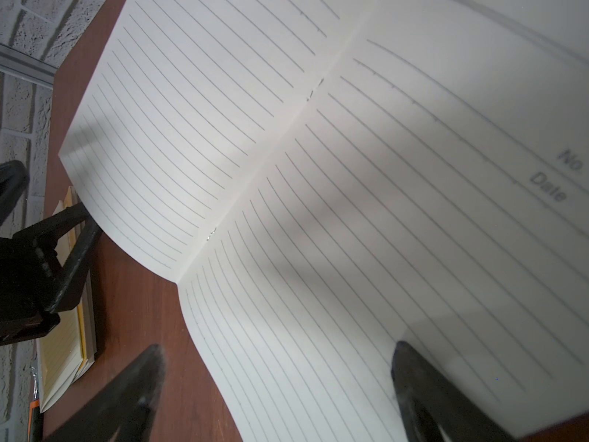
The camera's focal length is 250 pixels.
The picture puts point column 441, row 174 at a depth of 0.092 m.
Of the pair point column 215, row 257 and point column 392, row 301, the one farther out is point column 215, row 257.
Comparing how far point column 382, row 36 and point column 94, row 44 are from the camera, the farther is point column 94, row 44.
